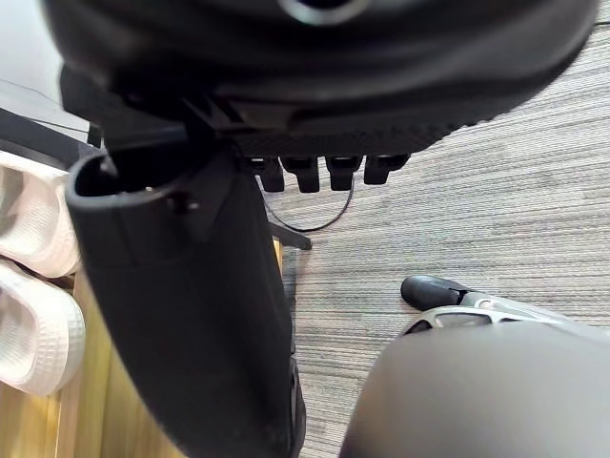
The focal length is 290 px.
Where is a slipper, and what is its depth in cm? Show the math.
Position in the image: (41, 317)
Edge pixels: (42, 281), (42, 395)
Size in pixels = 395 − 281 = 114 px
Physical size ≈ 8.0 cm
Distance = focal length × physical size / size in pixels = 290 × 8.0 / 114 = 20.4 cm
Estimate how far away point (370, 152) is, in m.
0.071
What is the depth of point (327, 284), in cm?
62.6
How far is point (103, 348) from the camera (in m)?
0.244
